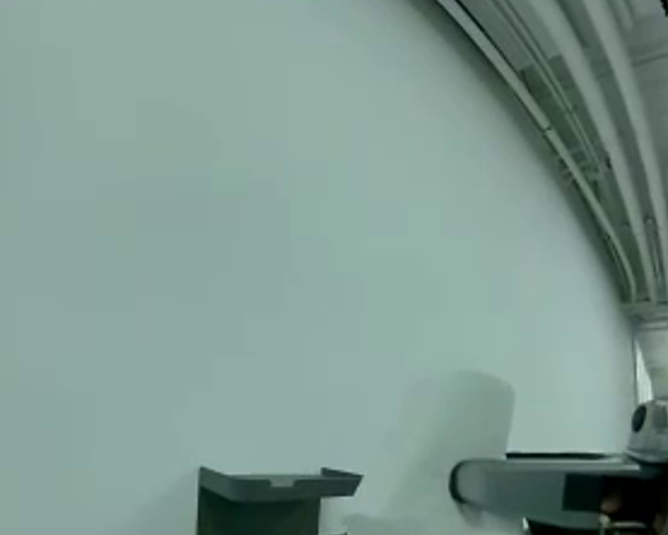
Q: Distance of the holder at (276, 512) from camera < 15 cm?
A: no
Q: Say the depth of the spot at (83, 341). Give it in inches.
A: about 12.0 in
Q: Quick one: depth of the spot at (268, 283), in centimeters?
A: about 46.7 cm
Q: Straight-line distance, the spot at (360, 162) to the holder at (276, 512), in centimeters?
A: about 58.1 cm
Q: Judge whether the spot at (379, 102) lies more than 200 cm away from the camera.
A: no
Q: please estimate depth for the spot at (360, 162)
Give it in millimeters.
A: about 678 mm
